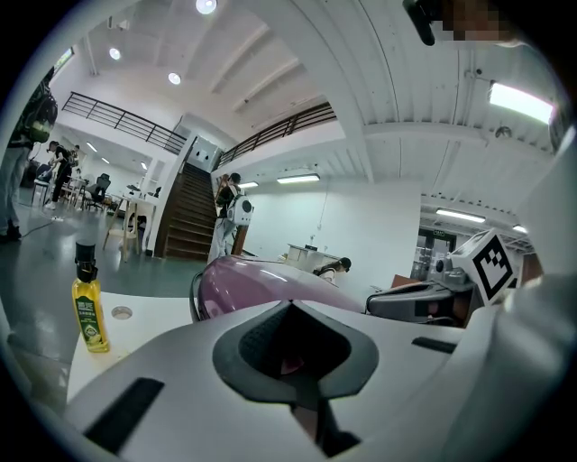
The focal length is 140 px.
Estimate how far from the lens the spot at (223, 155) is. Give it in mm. Approximately 5286 mm.
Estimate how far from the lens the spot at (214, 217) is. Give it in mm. Approximately 3357 mm.
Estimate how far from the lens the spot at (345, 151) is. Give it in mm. Approximately 2142 mm.
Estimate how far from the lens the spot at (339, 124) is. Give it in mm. Approximately 1702 mm.
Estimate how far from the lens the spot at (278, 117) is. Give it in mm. Approximately 5059 mm.
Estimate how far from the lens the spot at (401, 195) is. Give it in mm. Approximately 2107 mm.
